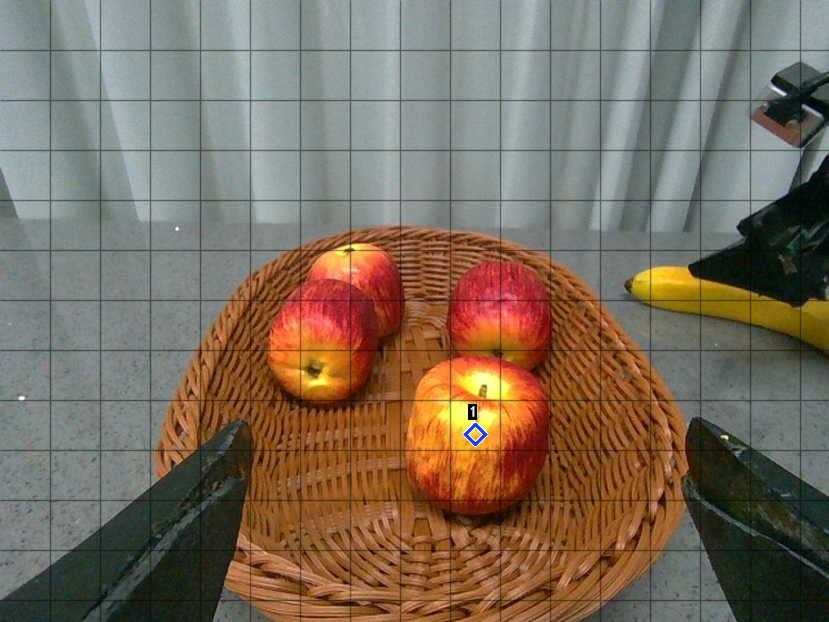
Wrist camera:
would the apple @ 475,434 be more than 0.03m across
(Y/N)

Y

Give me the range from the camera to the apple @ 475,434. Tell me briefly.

That's 0.220m.

